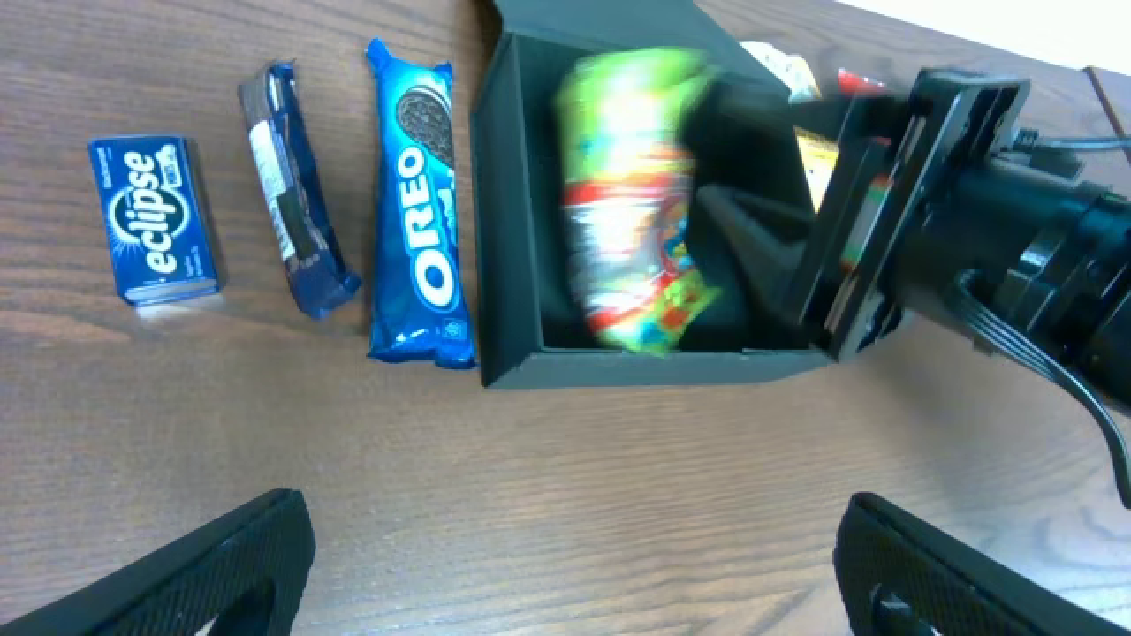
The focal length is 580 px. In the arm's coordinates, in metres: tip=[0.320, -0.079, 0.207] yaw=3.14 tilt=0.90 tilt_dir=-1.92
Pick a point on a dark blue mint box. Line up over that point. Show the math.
Dark blue mint box: at (151, 193)
Where the gripper would land: (389, 532)
Offset right in the picture: about -0.129 m
Offset up in the picture: about 0.145 m
Picture right, in the arm's axes = (cos(yaw), sin(yaw)) = (cos(3.14), sin(3.14)) = (-1.000, 0.002)
Picture up, in the arm's axes = (-sin(yaw), cos(yaw)) = (-0.002, -1.000)
Move = offset right * picture right + offset up * picture up = -0.129 * (-1.000, 0.002) + 0.145 * (-0.002, -1.000) = (0.129, -0.145) m
Target = tip + move = (0.320, -0.079) + (0.129, -0.145) = (0.449, -0.224) m
Length of the move = sqrt(0.129^2 + (-0.145)^2) = 0.194 m
Lined up before the move (within 0.02 m)? 0.194 >= 0.02, so no
